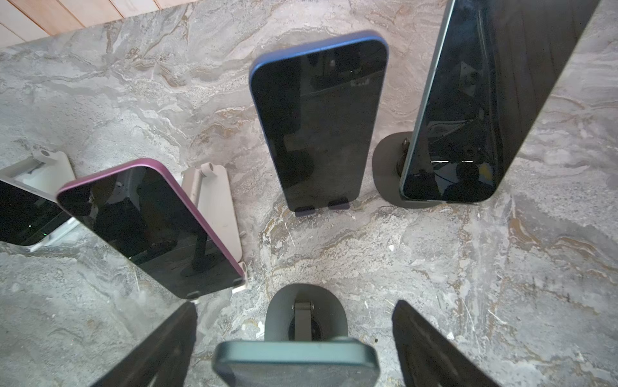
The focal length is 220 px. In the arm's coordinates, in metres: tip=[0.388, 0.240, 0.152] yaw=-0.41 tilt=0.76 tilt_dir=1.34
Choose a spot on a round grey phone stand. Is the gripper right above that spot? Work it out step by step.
Round grey phone stand: at (305, 313)
Spot straight below the gripper: (313, 278)
Offset right in the image ≈ -0.005 m
Offset up in the image ≈ -0.025 m
Image right, in the arm's axes = (cos(yaw), sin(yaw)) = (cos(-0.41), sin(-0.41)) = (0.917, -0.399)
Image up, in the arm's axes = (-sin(yaw), cos(yaw)) = (0.399, 0.917)
Move = offset right × image right + offset up × image up = -0.005 × (0.917, -0.399) + (-0.025) × (0.399, 0.917) = (-0.015, -0.021) m
Goal = tip + move = (0.388, 0.240) + (-0.015, -0.021) = (0.373, 0.219) m
Length of the move = √((-0.015)² + (-0.021)²) = 0.026 m
Lined up (within 0.02 m)? 0.026 ≥ 0.02, so no
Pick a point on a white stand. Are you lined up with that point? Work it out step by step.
White stand: at (207, 190)
Spot straight below the gripper: (313, 278)
Offset right in the image ≈ -0.122 m
Offset up in the image ≈ 0.093 m
Image right, in the arm's axes = (cos(yaw), sin(yaw)) = (cos(-0.41), sin(-0.41)) = (0.917, -0.399)
Image up, in the arm's axes = (-sin(yaw), cos(yaw)) = (0.399, 0.917)
Move = offset right × image right + offset up × image up = -0.122 × (0.917, -0.399) + 0.093 × (0.399, 0.917) = (-0.075, 0.134) m
Goal = tip + move = (0.388, 0.240) + (-0.075, 0.134) = (0.313, 0.374) m
Length of the move = √((-0.075)² + 0.134²) = 0.154 m
Lined up (within 0.02 m)? 0.154 ≥ 0.02, so no
